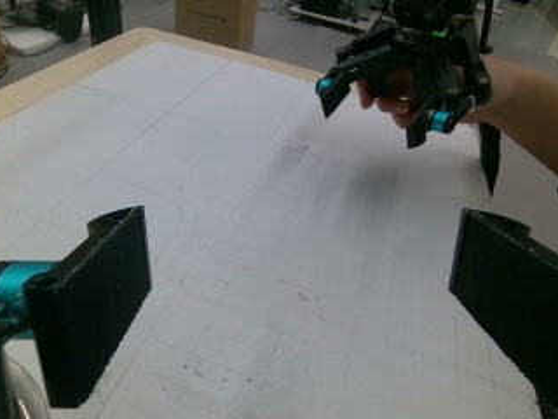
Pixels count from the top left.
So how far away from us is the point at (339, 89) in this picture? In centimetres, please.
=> Roughly 34.3 cm.
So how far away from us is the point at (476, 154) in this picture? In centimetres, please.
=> Roughly 49.1 cm.
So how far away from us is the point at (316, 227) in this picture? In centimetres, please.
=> Roughly 33.8 cm.
